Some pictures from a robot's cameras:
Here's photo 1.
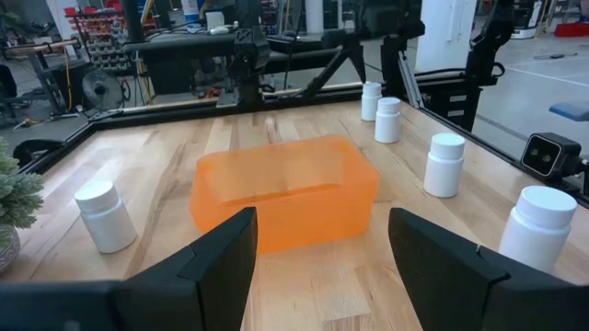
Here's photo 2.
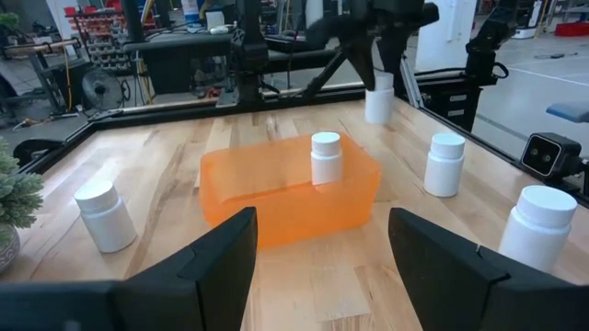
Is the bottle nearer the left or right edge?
Right.

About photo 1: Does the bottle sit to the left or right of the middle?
Right.

